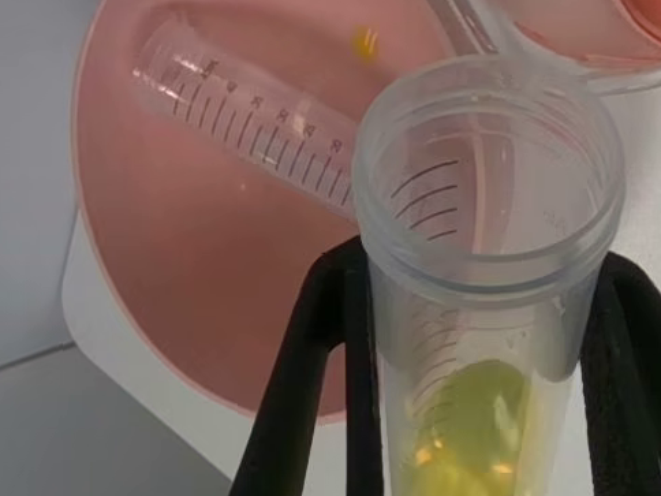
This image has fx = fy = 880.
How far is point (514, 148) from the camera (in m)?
0.121
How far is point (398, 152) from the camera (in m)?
0.116
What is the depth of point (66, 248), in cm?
41.6
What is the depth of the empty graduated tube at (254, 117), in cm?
27.6
